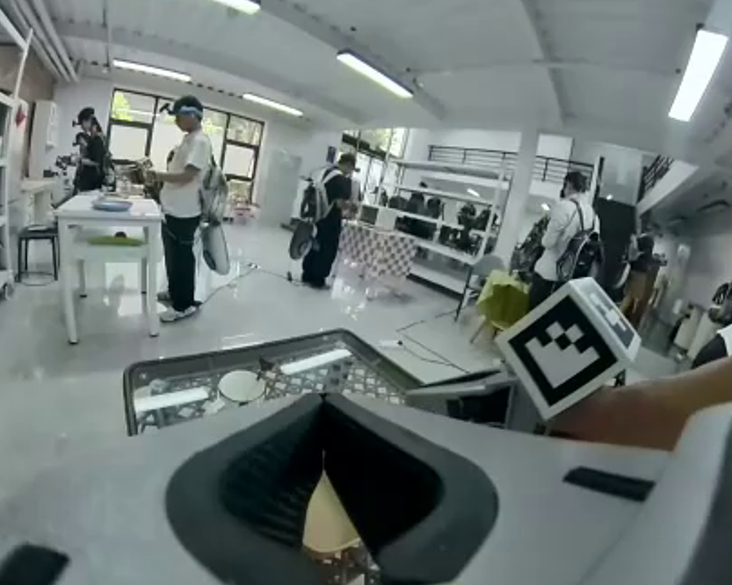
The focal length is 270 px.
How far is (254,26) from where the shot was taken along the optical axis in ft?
7.09

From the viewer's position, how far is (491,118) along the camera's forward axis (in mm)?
3765

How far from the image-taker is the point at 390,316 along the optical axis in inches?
113.76

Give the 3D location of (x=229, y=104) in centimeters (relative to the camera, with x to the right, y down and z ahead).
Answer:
(-273.6, -390.6, 439.2)

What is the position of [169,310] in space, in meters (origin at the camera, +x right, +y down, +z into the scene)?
(-1.425, 0.166, 1.695)

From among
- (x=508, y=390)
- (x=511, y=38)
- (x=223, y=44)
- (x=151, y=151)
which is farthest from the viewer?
(x=151, y=151)

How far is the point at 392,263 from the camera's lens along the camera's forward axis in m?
3.13

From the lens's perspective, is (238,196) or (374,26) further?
(238,196)

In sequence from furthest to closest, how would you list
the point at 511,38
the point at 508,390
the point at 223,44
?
the point at 223,44 → the point at 511,38 → the point at 508,390

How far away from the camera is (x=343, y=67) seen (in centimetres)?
317.3

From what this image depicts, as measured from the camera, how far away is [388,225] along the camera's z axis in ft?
10.86

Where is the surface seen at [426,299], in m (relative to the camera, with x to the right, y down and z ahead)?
(0.810, 0.102, 3.685)

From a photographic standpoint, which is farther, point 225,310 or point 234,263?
point 234,263

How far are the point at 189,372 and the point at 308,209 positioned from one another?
8.125 ft

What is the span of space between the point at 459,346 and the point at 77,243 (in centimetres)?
301.3

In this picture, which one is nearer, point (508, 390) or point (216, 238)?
point (508, 390)

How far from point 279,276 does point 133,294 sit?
5.389 ft

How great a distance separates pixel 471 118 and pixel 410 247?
2697mm

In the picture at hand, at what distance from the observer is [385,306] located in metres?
3.08

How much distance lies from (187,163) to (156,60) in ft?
12.89

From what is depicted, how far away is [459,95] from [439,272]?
2.78 meters

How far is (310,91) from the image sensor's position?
13.633 feet

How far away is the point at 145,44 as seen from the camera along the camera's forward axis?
208.0 centimetres
